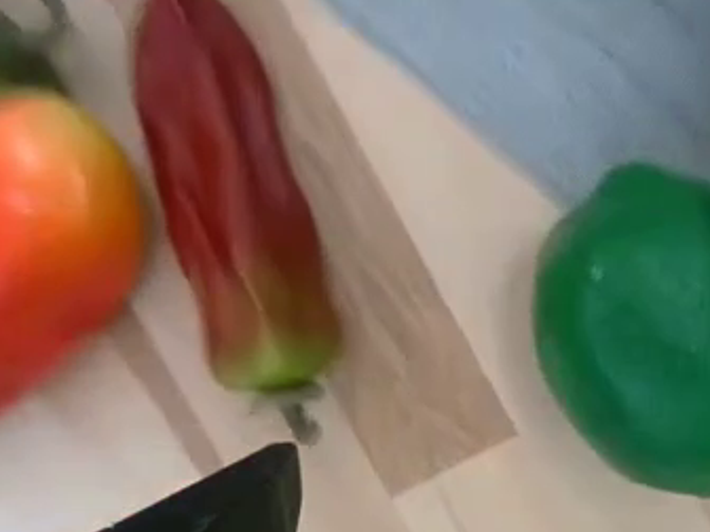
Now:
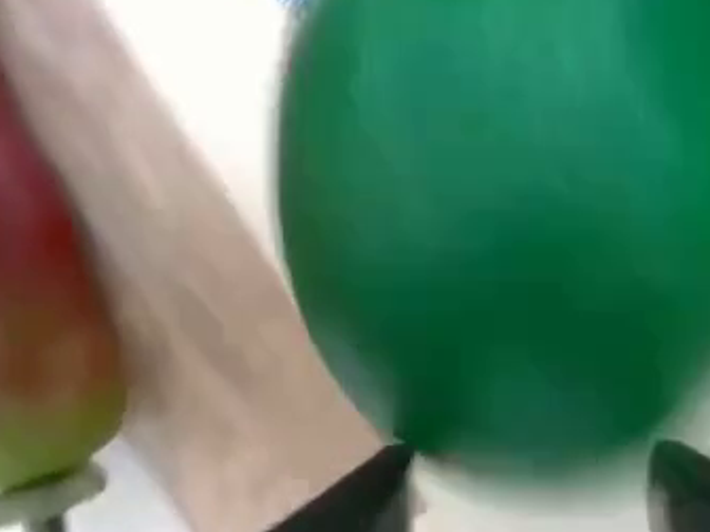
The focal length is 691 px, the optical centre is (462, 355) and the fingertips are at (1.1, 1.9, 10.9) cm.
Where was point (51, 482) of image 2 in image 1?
[294, 388]
